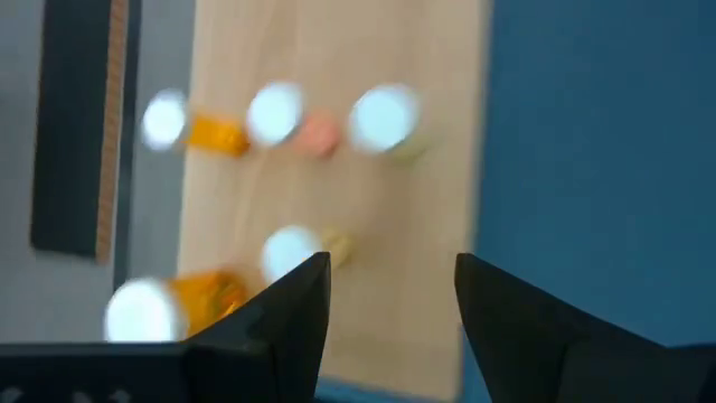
The distance from the camera to the bottles located at (274,112) is 17 cm.
Between the shelf located at (435,202) and the spot at pixel (247,339), the one more in the foreground is the spot at pixel (247,339).
Between the shelf located at (435,202) and the bottles located at (274,112), the distance is 10 cm.
